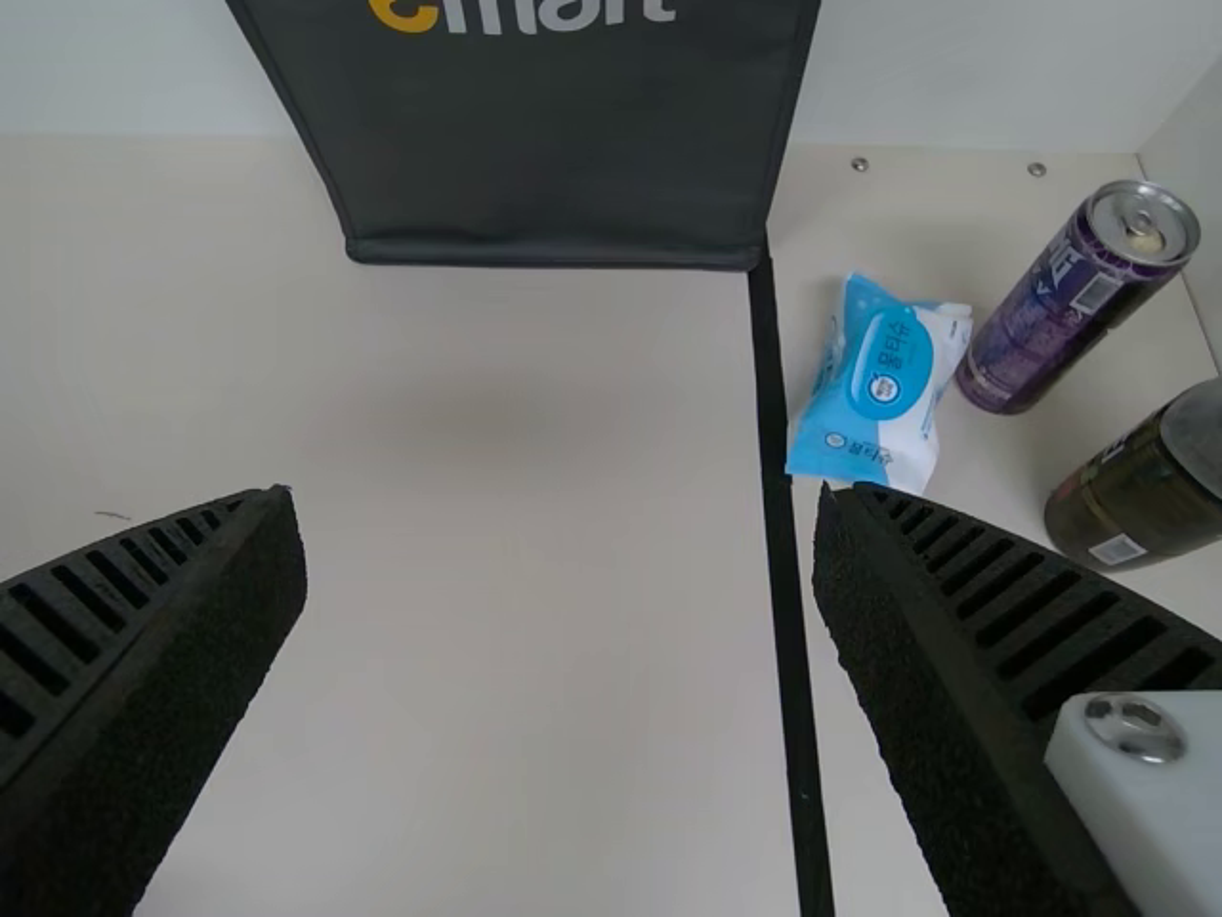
From the purple can at x=1068, y=300 to the blue-white packet at x=888, y=383 it is 100 mm.
Along the camera's viewing axis, the purple can is 398 mm out.
Depth-wise, of the blue-white packet and the dark jar, the nearer is the dark jar.
To fit around the purple can, the fingers should spread 53 mm.
